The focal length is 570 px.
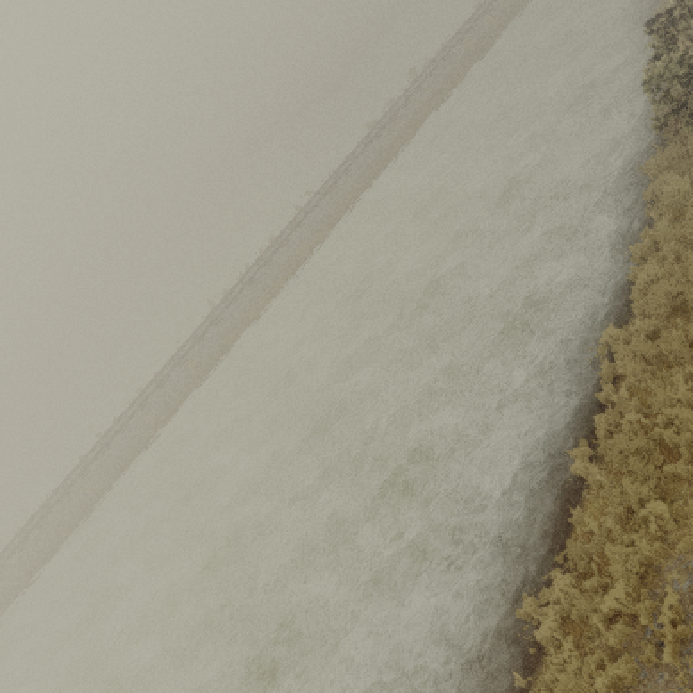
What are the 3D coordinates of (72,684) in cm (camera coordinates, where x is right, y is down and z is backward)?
(-892, 1131, -2020)

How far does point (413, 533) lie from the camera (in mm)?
12649

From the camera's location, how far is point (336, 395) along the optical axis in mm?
19573

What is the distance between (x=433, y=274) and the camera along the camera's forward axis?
66.4 feet

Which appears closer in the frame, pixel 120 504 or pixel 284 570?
pixel 284 570

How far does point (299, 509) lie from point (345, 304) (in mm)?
9942

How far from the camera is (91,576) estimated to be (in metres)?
25.2

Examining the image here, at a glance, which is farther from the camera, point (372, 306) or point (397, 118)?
point (397, 118)

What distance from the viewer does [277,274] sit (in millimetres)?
31366

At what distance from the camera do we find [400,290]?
69.7ft

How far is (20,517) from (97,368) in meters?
17.4

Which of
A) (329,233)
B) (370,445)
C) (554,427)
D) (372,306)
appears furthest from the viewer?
(329,233)

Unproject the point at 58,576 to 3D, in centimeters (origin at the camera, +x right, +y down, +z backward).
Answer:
(-1282, 1051, -2795)

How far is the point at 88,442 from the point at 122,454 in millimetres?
12380

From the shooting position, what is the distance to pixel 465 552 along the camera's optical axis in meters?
11.1

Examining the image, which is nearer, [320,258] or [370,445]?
[370,445]

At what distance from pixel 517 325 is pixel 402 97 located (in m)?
26.4

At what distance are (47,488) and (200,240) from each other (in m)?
30.6

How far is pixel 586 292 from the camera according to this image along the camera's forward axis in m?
13.4

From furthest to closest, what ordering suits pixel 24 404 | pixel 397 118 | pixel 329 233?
pixel 24 404 → pixel 397 118 → pixel 329 233
